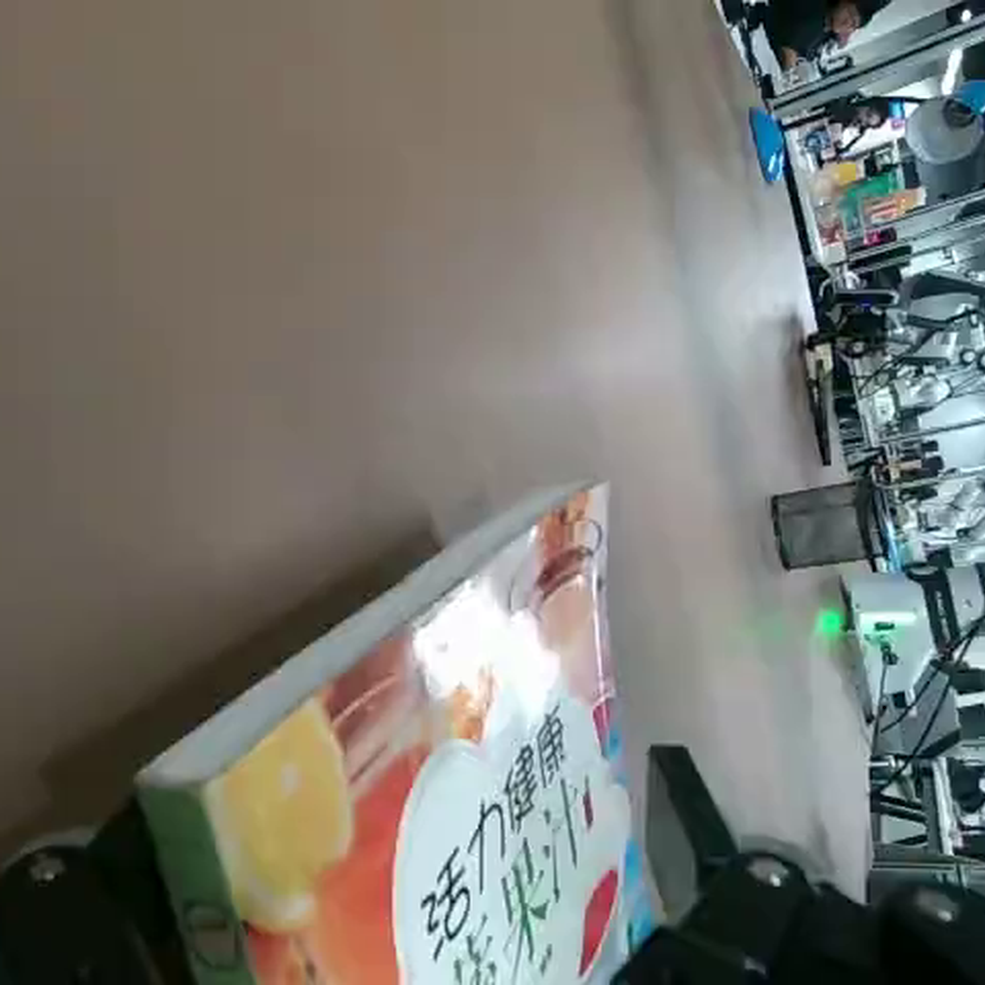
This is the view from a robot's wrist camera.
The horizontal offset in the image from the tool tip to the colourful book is 0.7cm left.
